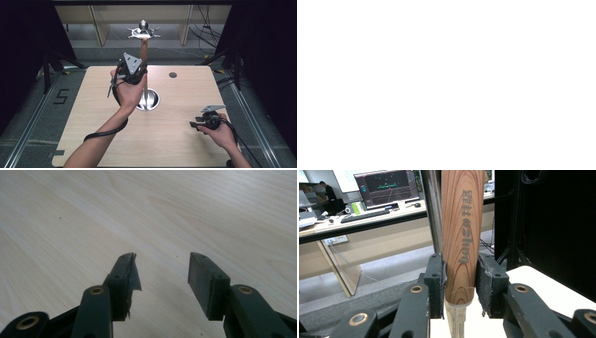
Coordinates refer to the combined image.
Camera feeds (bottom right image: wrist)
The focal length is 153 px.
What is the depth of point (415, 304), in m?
0.06
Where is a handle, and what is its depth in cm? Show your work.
Location: (461, 222)
Edges: (442, 237), (480, 237)
Span in pixels = 480 - 442 = 38 px
Actual span ≈ 2.3 cm
Depth = focal length × actual span / span in pixels = 153 × 2.3 / 38 = 9.3 cm
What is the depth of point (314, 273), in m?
1.30
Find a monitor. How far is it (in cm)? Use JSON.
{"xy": [386, 187], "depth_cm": 152.6}
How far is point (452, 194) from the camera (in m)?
0.08
